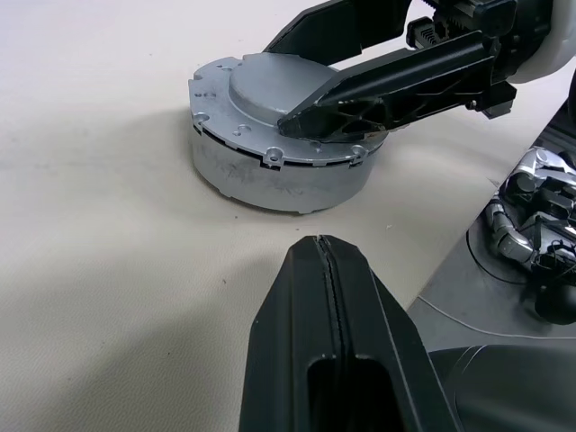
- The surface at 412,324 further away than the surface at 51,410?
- No
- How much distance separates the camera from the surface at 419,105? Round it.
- From where the picture was taken, the surface at 419,105 is about 12 centimeters away.
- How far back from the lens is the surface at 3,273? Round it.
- The depth of the surface at 3,273 is 11 centimeters.
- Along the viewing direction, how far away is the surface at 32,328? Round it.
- In camera coordinates, the surface at 32,328 has a depth of 10 centimeters.
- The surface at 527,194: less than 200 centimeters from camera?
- Yes
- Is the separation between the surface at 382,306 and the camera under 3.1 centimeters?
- No
